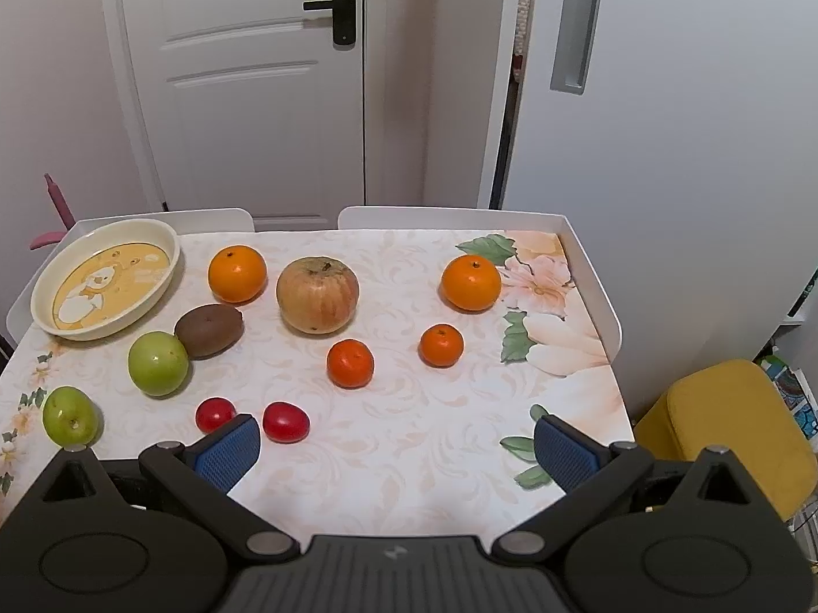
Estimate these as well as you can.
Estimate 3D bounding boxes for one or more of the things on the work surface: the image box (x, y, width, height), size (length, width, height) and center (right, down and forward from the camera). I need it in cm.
1. green apple: [42, 386, 58, 61], [4.9, 4.0, 4.8], [-28.0, 9.7, 27.0] cm
2. red cherry tomato: [262, 402, 48, 41], [3.3, 2.4, 2.3], [-9.2, 9.0, 30.7] cm
3. green apple: [128, 331, 61, 66], [5.2, 3.8, 4.8], [-20.9, 5.4, 31.8] cm
4. orange fruit: [326, 339, 48, 50], [3.5, 2.9, 3.0], [-4.8, 5.0, 34.7] cm
5. orange fruit: [419, 324, 46, 44], [3.4, 2.7, 2.9], [2.8, 3.6, 36.7] cm
6. orange fruit: [440, 254, 61, 58], [5.5, 4.0, 4.2], [6.0, -1.9, 41.5] cm

